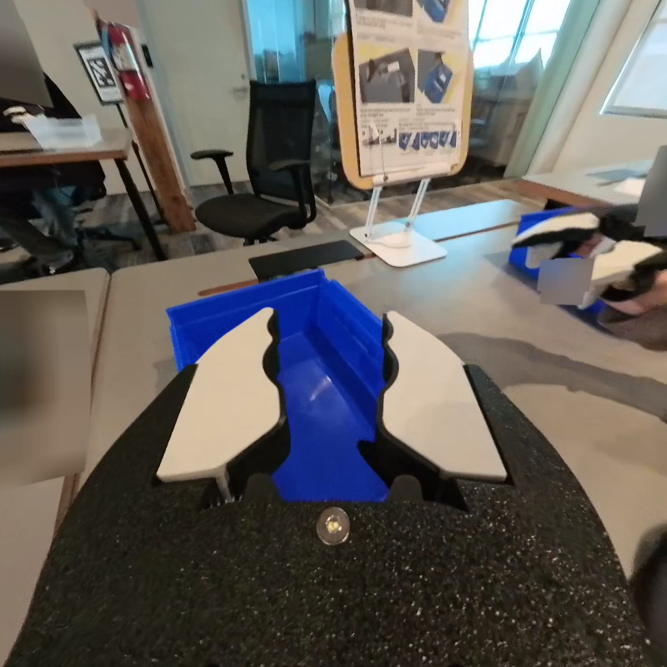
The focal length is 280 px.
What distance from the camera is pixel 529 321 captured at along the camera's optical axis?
1.605 feet

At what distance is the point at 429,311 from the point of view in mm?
505

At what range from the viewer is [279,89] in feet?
4.783

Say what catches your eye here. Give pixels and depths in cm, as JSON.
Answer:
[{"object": "grey worktop", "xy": [451, 299], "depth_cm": 53.4}, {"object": "blue bin", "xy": [324, 397], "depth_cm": 36.4}, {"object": "poster stand", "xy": [400, 90], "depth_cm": 51.7}]

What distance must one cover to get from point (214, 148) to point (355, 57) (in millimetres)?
3568

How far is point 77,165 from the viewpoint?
1271 mm

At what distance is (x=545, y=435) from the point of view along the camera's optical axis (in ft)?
1.087

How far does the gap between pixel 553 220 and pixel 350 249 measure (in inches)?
17.15

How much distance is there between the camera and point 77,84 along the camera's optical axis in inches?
97.33

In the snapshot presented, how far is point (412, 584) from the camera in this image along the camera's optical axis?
4.2 cm

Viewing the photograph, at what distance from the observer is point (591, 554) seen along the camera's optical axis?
0.159ft

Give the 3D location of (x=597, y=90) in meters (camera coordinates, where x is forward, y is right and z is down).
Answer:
(3.146, 2.970, -2.732)

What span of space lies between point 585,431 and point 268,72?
162.83 inches

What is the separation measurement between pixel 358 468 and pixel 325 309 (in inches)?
8.76

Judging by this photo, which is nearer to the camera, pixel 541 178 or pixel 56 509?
pixel 56 509

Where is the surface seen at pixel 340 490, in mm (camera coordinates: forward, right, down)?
(282, 7, 158)

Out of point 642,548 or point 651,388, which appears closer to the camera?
point 642,548
